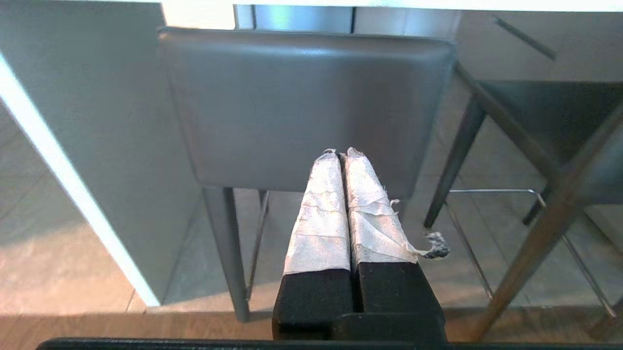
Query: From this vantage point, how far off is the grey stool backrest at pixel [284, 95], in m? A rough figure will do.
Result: 0.42
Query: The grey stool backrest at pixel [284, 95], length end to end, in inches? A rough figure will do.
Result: 14
